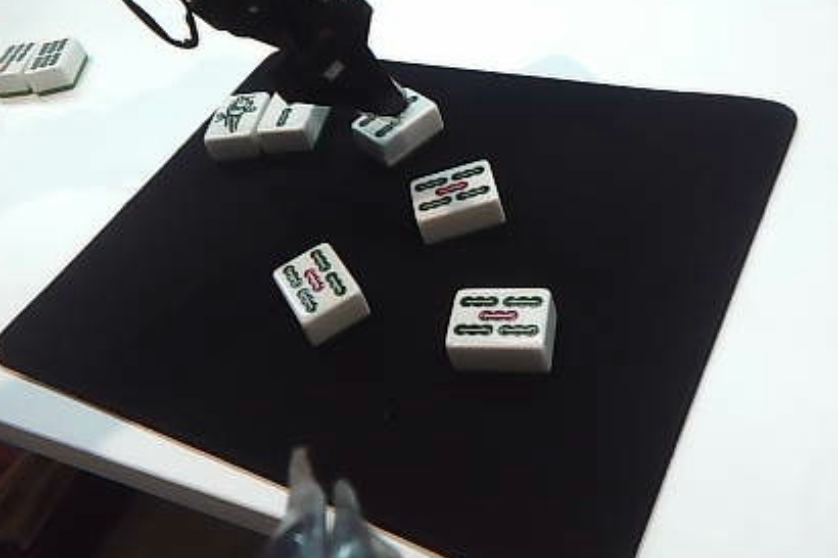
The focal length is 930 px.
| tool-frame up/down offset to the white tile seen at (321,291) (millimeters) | down 209 |
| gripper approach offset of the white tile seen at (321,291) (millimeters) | 282 |
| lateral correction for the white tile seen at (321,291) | left |
